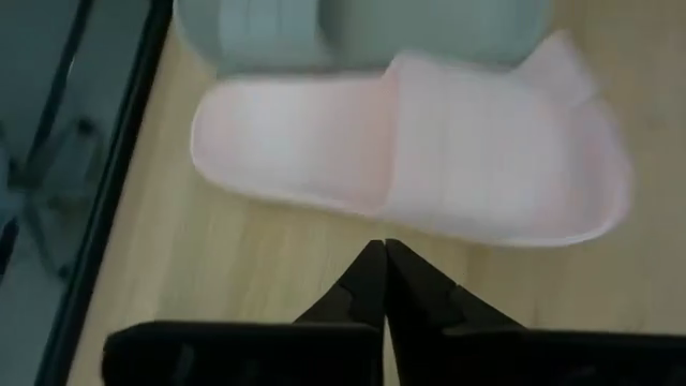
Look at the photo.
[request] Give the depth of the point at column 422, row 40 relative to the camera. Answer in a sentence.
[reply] The range from the camera to the point at column 422, row 40 is 216 millimeters.
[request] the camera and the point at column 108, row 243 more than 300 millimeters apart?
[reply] Yes
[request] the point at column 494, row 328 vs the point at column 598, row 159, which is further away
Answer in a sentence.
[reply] Comparing how far the point at column 494, row 328 and the point at column 598, row 159 are from the camera, the farther is the point at column 598, row 159.
